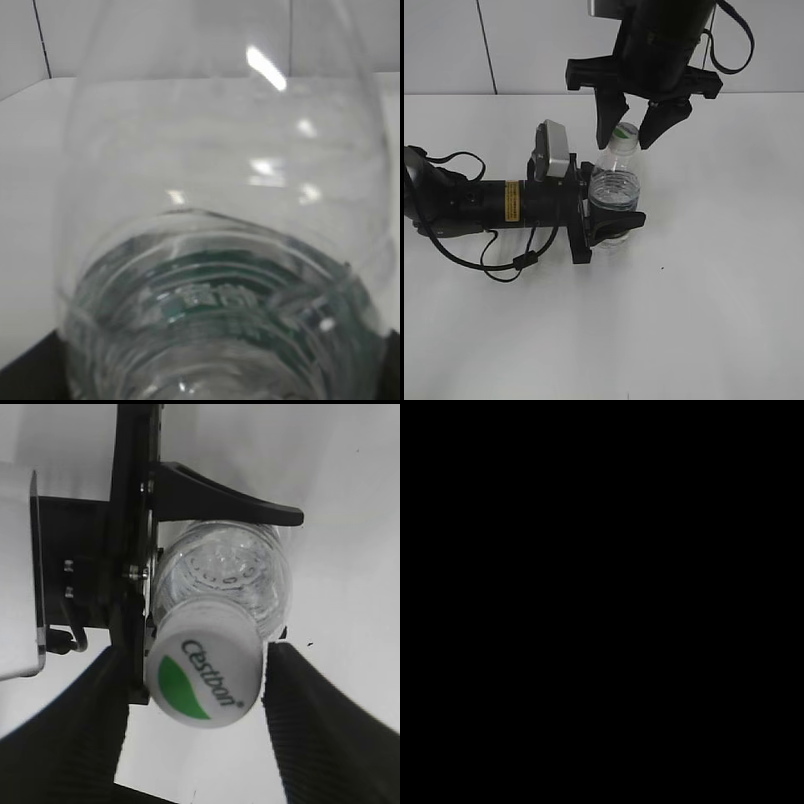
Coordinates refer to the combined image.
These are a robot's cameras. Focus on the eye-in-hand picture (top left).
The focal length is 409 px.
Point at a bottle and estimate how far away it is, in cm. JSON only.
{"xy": [227, 166], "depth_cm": 34.4}
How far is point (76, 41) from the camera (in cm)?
67.0
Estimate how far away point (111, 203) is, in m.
0.297
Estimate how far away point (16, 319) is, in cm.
20.5
